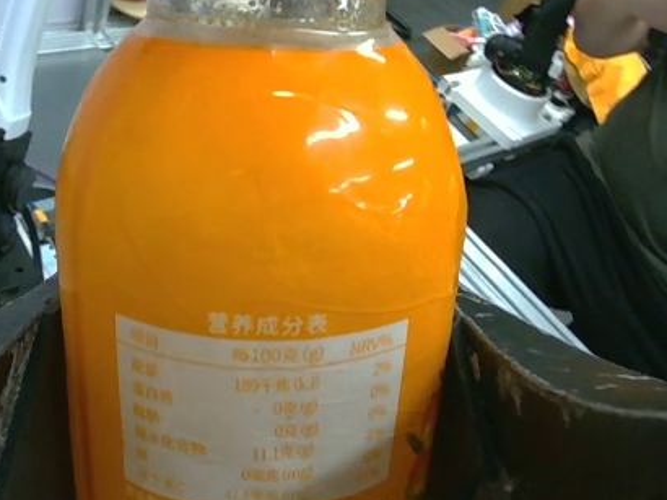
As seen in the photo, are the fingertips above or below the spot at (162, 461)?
Above
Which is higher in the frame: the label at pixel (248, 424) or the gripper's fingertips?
The gripper's fingertips
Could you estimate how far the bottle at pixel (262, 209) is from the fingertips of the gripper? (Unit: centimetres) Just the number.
8
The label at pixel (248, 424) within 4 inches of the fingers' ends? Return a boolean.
True
